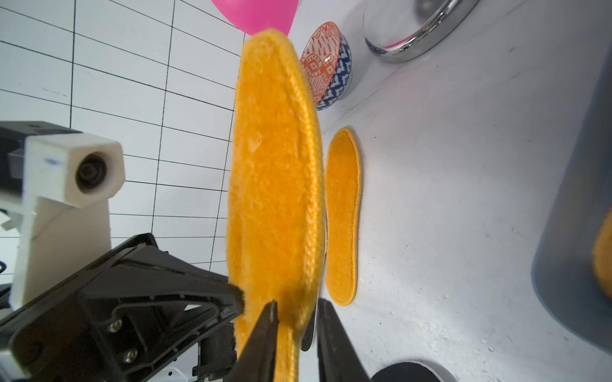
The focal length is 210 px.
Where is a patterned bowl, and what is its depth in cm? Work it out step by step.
Position in the image: (326, 56)
Edge pixels: (316, 29), (339, 98)
Size in the image = √((339 − 316)² + (98 − 29)²) = 73 px
True size ≈ 11.1 cm
Depth = focal length × true size ÷ size in the image = 210 × 11.1 ÷ 73 = 31.9 cm
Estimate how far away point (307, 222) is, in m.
0.089
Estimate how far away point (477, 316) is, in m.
0.172
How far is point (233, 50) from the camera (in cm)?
59.5
